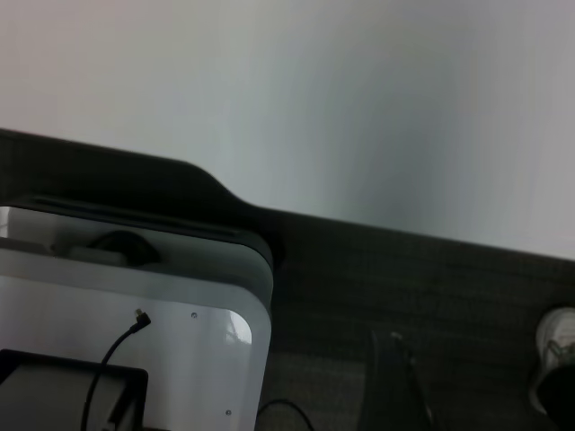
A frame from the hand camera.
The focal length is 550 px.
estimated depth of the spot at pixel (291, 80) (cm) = 38
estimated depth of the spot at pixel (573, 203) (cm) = 40
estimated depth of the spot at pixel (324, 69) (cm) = 38
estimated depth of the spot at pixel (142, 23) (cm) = 37
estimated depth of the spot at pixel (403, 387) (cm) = 10
